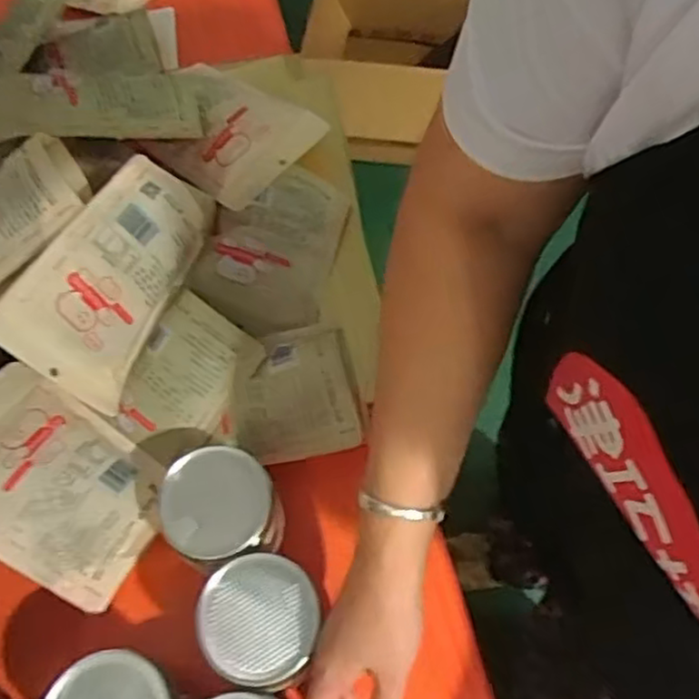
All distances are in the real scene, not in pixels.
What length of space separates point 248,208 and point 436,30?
1394 millimetres

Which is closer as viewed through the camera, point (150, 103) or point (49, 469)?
point (49, 469)

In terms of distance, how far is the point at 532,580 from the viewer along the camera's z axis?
3.933 feet

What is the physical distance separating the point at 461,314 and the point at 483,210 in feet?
0.196

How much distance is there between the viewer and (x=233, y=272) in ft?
2.112

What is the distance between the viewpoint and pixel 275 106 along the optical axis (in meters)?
0.718

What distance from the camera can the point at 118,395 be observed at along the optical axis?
594 mm

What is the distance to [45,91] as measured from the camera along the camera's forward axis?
616mm

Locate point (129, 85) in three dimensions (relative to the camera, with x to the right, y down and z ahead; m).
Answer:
(-0.201, -0.241, 0.637)

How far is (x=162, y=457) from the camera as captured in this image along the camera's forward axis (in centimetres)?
58.7

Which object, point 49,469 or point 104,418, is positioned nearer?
point 49,469

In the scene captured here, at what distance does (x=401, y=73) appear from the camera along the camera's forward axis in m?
1.457

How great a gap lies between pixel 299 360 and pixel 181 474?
0.140m

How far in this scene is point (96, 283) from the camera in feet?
1.780

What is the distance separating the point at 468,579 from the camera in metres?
1.249

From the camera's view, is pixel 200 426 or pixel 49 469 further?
pixel 200 426

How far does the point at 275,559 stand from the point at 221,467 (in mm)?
78

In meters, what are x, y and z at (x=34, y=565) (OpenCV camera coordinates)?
(-0.228, 0.156, 0.509)

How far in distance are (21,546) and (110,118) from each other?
0.360 meters

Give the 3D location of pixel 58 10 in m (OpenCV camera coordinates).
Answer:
(-0.369, -0.430, 0.879)

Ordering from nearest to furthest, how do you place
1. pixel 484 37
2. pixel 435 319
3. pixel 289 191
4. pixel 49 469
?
pixel 484 37
pixel 435 319
pixel 49 469
pixel 289 191

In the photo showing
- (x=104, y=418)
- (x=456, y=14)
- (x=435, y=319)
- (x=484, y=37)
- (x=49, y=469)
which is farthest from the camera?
(x=456, y=14)

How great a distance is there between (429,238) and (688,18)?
179 mm
